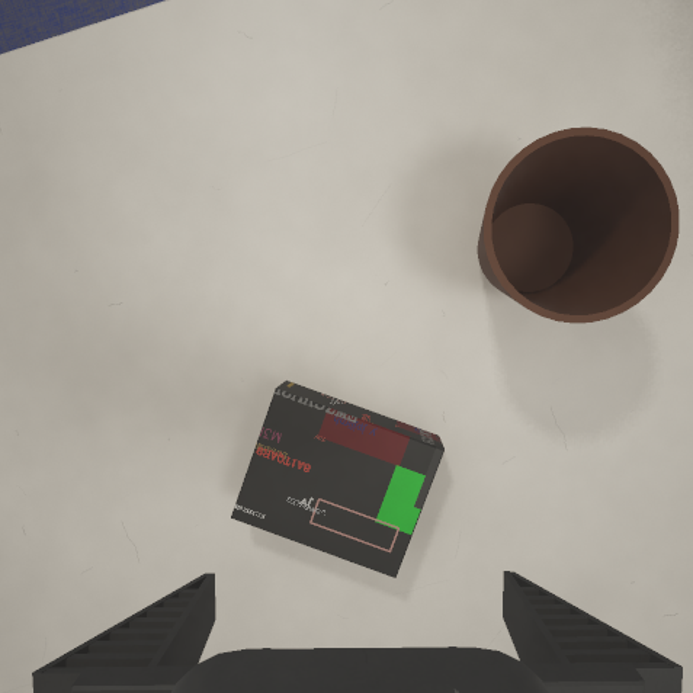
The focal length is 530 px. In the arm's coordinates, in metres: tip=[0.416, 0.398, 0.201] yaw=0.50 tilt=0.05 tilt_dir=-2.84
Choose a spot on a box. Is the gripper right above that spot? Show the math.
Box: pixel (339, 478)
Where the gripper would land: (370, 471)
Gap right in the picture: about -0.016 m
Gap up in the picture: about -0.004 m
Picture right, in the arm's axes = (cos(yaw), sin(yaw)) = (cos(0.50), sin(0.50)) = (0.878, 0.479)
Picture up, in the arm's axes = (-sin(yaw), cos(yaw)) = (-0.479, 0.878)
Move = gap right * picture right + gap up * picture up = -0.016 * (0.878, 0.479) + (-0.004) * (-0.479, 0.878) = (-0.012, -0.011) m
Target = tip + move = (0.416, 0.398) + (-0.012, -0.011) = (0.404, 0.387) m
Length of the move = sqrt((-0.012)^2 + (-0.011)^2) = 0.016 m
Lined up (within 0.02 m)? 0.016 < 0.02, so yes
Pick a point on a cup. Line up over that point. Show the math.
Cup: pixel (580, 225)
Where the gripper would land: (370, 471)
Gap right in the picture: about 0.102 m
Gap up in the picture: about 0.118 m
Picture right, in the arm's axes = (cos(yaw), sin(yaw)) = (cos(0.50), sin(0.50)) = (0.878, 0.479)
Picture up, in the arm's axes = (-sin(yaw), cos(yaw)) = (-0.479, 0.878)
Move = gap right * picture right + gap up * picture up = 0.102 * (0.878, 0.479) + 0.118 * (-0.479, 0.878) = (0.033, 0.152) m
Target = tip + move = (0.416, 0.398) + (0.033, 0.152) = (0.449, 0.550) m
Length of the move = sqrt(0.033^2 + 0.152^2) = 0.156 m
Lined up already (within 0.02 m)? 0.156 >= 0.02, so no
